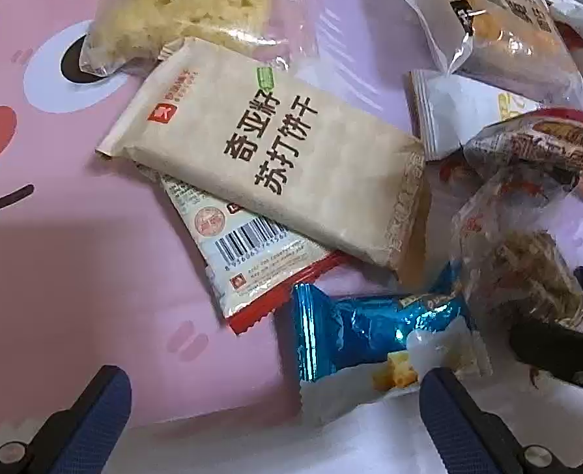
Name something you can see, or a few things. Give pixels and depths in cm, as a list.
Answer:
- table [25,278]: 13.9 cm
- red-edged sachet [246,246]: 14.2 cm
- long beige cracker pack [273,147]: 14.0 cm
- blue wrapper [371,336]: 12.9 cm

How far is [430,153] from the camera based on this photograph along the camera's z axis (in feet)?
0.58

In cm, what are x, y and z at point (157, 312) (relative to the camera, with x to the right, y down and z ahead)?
(-5.0, 2.8, 14.3)

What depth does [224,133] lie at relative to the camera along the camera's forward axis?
0.14 m

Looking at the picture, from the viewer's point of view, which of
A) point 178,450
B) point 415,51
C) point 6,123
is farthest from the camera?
point 415,51

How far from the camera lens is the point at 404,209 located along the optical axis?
14.6 cm

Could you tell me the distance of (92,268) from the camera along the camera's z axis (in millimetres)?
145

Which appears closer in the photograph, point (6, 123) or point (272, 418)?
point (272, 418)

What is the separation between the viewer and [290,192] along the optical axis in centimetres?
13.7

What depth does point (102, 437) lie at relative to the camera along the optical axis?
82 millimetres

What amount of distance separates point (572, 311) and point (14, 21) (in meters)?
0.34

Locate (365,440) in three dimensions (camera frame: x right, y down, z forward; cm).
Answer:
(3.0, 7.8, 13.9)

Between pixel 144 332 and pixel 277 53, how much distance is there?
136mm

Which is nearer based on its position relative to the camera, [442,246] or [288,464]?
[288,464]

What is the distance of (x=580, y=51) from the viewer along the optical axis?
19.3 cm

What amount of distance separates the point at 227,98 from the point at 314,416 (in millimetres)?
120

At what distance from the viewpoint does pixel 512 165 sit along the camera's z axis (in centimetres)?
14.6

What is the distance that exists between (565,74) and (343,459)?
0.748ft
